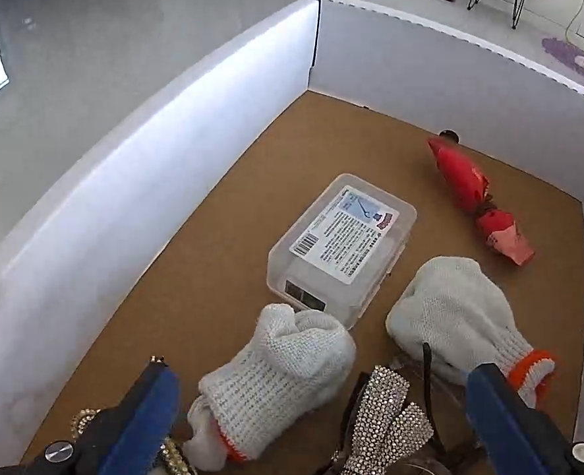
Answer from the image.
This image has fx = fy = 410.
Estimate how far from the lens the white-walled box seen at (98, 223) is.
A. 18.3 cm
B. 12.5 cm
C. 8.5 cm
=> A
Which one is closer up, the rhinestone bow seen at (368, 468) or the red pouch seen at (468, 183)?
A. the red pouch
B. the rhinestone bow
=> B
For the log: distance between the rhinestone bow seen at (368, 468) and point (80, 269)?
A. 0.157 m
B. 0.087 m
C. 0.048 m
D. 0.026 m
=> A
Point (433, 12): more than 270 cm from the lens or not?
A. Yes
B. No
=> B
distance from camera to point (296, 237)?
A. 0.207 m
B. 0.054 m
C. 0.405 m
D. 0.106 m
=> A
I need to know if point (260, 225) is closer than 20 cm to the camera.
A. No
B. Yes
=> A
